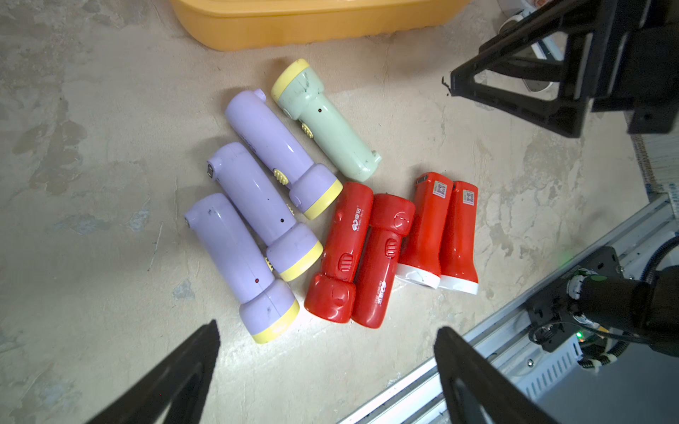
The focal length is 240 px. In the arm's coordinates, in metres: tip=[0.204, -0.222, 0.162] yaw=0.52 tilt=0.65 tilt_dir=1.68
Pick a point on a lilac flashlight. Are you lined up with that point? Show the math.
Lilac flashlight: pixel (309, 180)
Spot straight below the gripper: (291, 285)
Gap right in the picture ≈ 0.014 m
Gap up in the picture ≈ 0.085 m
Picture right, in the arm's axes = (cos(yaw), sin(yaw)) = (cos(0.52), sin(0.52)) = (0.868, 0.497)
Picture up, in the arm's axes = (-sin(yaw), cos(yaw)) = (-0.497, 0.868)
Move = gap right × picture right + gap up × picture up = 0.014 × (0.868, 0.497) + 0.085 × (-0.497, 0.868) = (-0.030, 0.081) m
New position = tip + move = (0.204, -0.222) + (-0.030, 0.081) = (0.174, -0.141) m
Distance to move = √((-0.030)² + 0.081²) = 0.086 m
Lined up (within 0.02 m)? 0.086 ≥ 0.02, so no
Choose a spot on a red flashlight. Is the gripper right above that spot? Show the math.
Red flashlight: pixel (392, 214)
Spot straight below the gripper: (291, 285)
Gap right in the picture ≈ 0.095 m
Gap up in the picture ≈ 0.059 m
Picture right, in the arm's axes = (cos(yaw), sin(yaw)) = (cos(0.52), sin(0.52)) = (0.868, 0.497)
Picture up, in the arm's axes = (-sin(yaw), cos(yaw)) = (-0.497, 0.868)
Move = gap right × picture right + gap up × picture up = 0.095 × (0.868, 0.497) + 0.059 × (-0.497, 0.868) = (0.053, 0.098) m
New position = tip + move = (0.204, -0.222) + (0.053, 0.098) = (0.257, -0.124) m
Distance to move = √(0.053² + 0.098²) = 0.111 m
Lined up (within 0.02 m)? 0.111 ≥ 0.02, so no
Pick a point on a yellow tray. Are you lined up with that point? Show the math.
Yellow tray: pixel (227, 24)
Spot straight below the gripper: (291, 285)
Gap right in the picture ≈ -0.055 m
Gap up in the picture ≈ 0.188 m
Picture right, in the arm's axes = (cos(yaw), sin(yaw)) = (cos(0.52), sin(0.52)) = (0.868, 0.497)
Picture up, in the arm's axes = (-sin(yaw), cos(yaw)) = (-0.497, 0.868)
Move = gap right × picture right + gap up × picture up = -0.055 × (0.868, 0.497) + 0.188 × (-0.497, 0.868) = (-0.141, 0.136) m
New position = tip + move = (0.204, -0.222) + (-0.141, 0.136) = (0.063, -0.086) m
Distance to move = √((-0.141)² + 0.136²) = 0.196 m
Lined up (within 0.02 m)? 0.196 ≥ 0.02, so no
